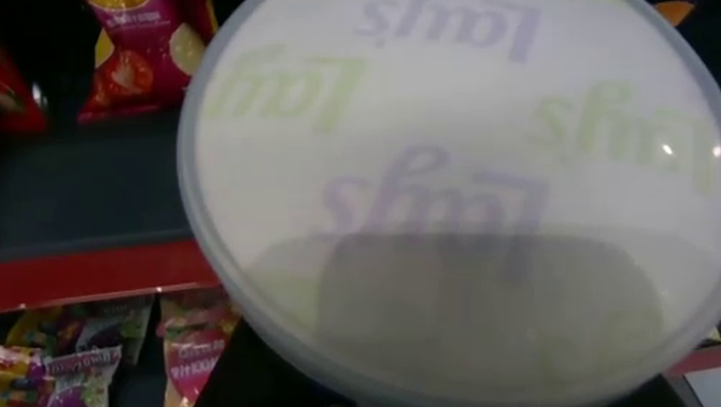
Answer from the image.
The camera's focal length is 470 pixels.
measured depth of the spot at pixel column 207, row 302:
765 mm
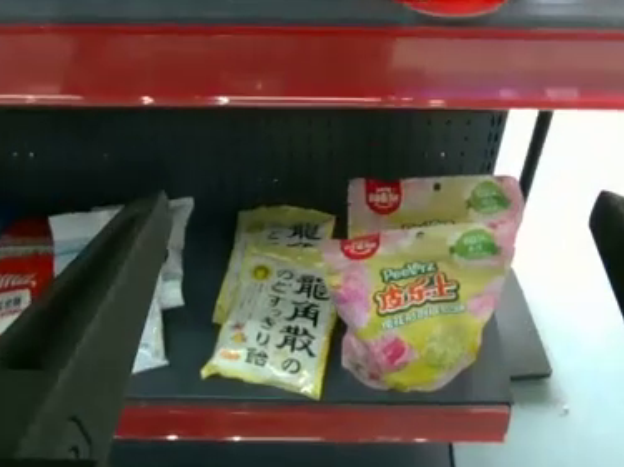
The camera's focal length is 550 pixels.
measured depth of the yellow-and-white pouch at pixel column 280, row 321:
635 mm
